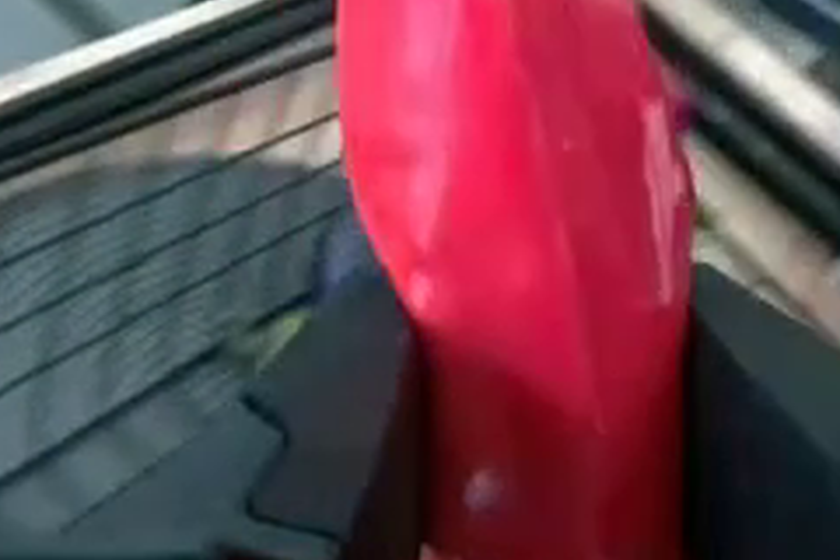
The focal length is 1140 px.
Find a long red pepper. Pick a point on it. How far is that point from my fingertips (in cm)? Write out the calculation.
Where the fingertips would meet: at (564, 318), depth ≈ 11.0 cm
Long red pepper: at (505, 180), depth ≈ 8.5 cm
Ahead = object depth - fingertip depth = 8.5 - 11.0 = -2.5 cm
Right of the fingertips ≈ -0.7 cm
Down from the fingertips ≈ -1.5 cm
Total distance = sqrt(ahead^2 + right^2 + down^2) = sqrt((-2.5)^2 + (-0.7)^2 + (-1.5)^2) = 3.0 cm
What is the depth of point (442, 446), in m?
0.09
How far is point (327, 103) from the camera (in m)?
0.58
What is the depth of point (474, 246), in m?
0.09
